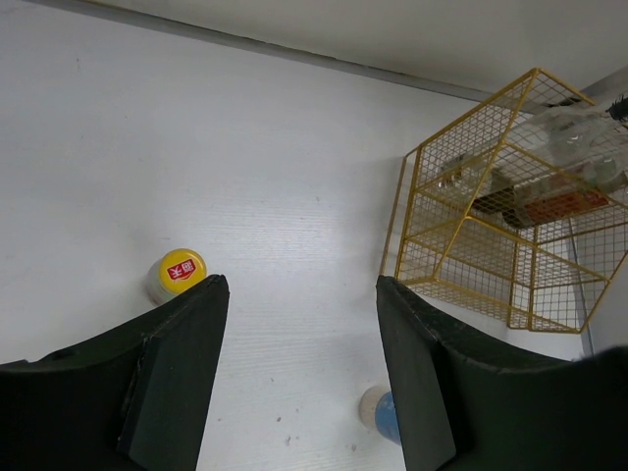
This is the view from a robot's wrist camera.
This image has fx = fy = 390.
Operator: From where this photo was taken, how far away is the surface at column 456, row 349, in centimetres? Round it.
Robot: Approximately 8 centimetres.
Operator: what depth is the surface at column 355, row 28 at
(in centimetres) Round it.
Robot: Approximately 54 centimetres.
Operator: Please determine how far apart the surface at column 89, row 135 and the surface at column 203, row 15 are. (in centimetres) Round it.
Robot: Approximately 22 centimetres.
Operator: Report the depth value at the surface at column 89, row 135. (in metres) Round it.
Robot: Approximately 0.44 metres.
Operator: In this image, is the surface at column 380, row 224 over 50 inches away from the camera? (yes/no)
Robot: No.
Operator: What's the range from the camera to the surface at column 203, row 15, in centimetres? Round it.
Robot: Approximately 50 centimetres.
